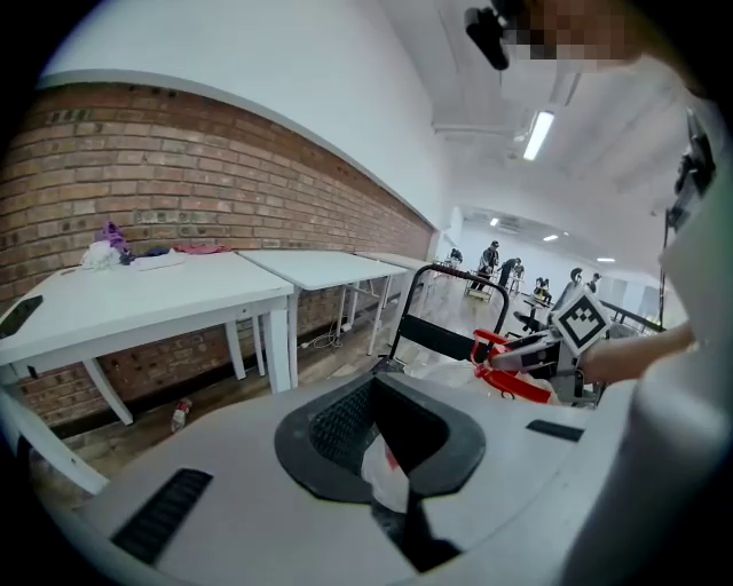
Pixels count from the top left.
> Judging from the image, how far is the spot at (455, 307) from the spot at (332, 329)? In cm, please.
244 centimeters
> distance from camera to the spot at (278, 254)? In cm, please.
81 centimeters
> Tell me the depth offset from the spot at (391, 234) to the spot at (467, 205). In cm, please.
123 centimeters
